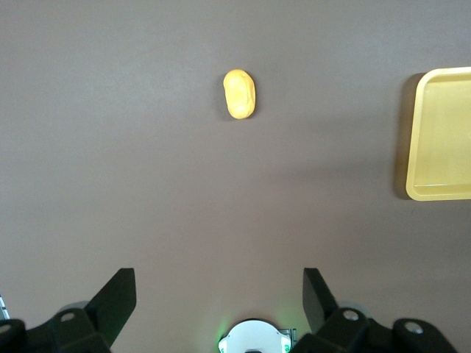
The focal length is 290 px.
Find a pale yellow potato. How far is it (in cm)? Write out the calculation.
Pixel: (239, 86)
Edges: (236, 69), (244, 117)
Span in the image = √((244 - 236)² + (117 - 69)²) = 49 px
Physical span ≈ 8.8 cm
Depth = focal length · physical span / span in the image = 290 · 8.8 / 49 = 52.1 cm
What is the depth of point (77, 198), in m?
0.66
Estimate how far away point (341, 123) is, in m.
0.58
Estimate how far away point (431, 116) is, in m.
0.57
